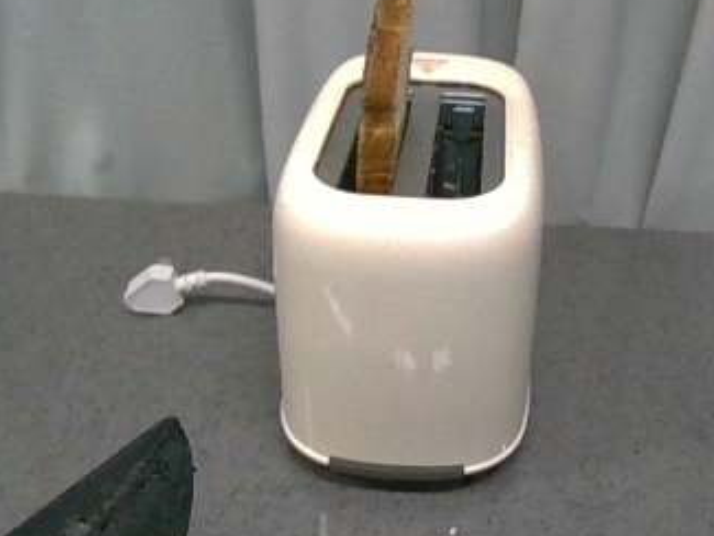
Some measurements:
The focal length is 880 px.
Checking: how far is point (693, 31) from my camera right now, in cm? Round it. Reply in plain English.
60 cm or so.
Checking: how far is point (693, 31) from point (598, 433), in cm? Round it. Reply in plain English.
It comes to 30 cm.
what depth is point (512, 255) at
Give it in cm. Round it. Reply in plain English.
Roughly 39 cm from the viewpoint.
Point (556, 365) closer than 36 cm to the lens?
no
